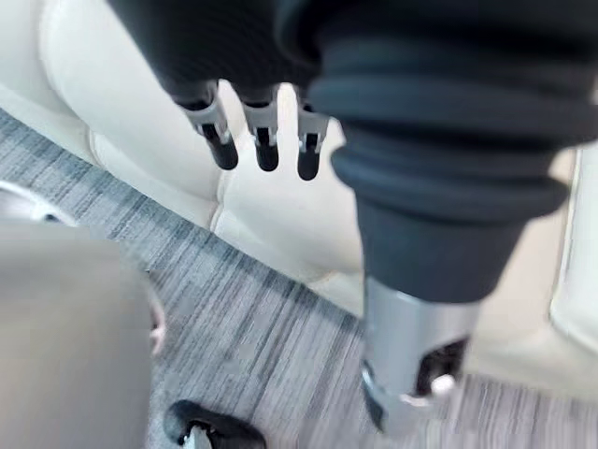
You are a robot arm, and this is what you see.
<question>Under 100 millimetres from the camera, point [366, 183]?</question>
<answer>yes</answer>
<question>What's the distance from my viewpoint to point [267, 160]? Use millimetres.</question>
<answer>Depth: 177 millimetres.</answer>
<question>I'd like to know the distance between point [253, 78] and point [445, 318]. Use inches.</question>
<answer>Around 2.9 inches.</answer>
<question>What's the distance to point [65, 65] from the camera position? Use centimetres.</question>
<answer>That's 26.5 centimetres.</answer>
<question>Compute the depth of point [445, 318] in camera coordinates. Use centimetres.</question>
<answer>7.1 centimetres, roughly.</answer>
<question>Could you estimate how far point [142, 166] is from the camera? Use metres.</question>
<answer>The camera is 0.402 metres from point [142, 166].</answer>
